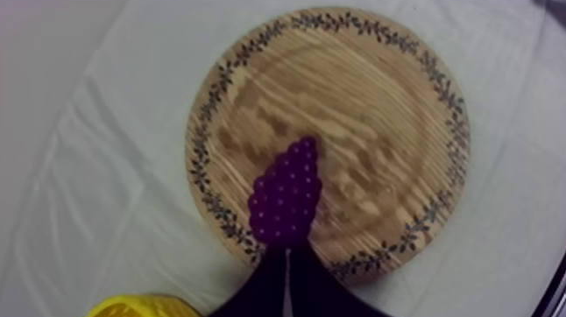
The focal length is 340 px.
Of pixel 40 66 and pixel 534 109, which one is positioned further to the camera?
pixel 40 66

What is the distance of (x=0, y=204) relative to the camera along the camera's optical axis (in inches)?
17.98

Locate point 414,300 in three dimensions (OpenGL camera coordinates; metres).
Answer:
(0.146, -0.157, -0.331)

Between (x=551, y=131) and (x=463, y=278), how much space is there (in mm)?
198

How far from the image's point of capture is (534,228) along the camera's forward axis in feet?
0.980

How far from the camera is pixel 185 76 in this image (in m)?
0.446

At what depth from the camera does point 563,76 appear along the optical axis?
29.7 cm

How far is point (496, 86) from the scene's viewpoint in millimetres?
328

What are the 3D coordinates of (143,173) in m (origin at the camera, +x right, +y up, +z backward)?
(-0.199, -0.022, -0.455)

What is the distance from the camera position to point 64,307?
47.2 cm

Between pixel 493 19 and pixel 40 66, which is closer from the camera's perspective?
pixel 493 19

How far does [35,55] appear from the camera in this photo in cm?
42.5

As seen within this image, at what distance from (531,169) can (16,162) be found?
2.474 ft

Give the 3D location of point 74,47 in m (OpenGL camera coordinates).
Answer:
(-0.333, 0.179, -0.448)

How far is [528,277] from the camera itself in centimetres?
29.3

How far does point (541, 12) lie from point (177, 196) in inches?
21.25

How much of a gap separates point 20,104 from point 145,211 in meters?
0.292

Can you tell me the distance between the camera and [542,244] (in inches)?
11.48

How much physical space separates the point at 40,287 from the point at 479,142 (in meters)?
0.754

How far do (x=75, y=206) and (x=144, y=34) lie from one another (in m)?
0.302

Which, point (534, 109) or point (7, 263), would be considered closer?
point (534, 109)
